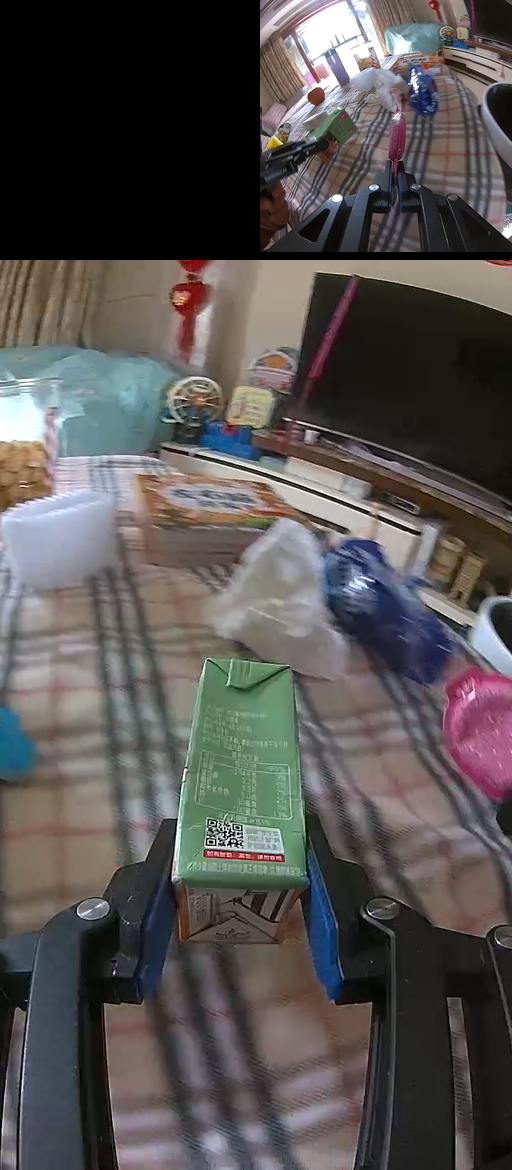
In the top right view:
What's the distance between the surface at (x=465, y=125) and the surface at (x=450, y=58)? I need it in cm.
176.2 centimetres.

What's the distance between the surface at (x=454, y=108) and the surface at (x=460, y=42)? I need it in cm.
165.6 centimetres.

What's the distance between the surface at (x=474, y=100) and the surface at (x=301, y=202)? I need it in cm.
36.7 centimetres.

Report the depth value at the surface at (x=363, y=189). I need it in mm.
72 millimetres.

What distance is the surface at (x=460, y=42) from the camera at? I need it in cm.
105.0 centimetres.

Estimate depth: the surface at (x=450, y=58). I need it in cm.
134.5 centimetres.

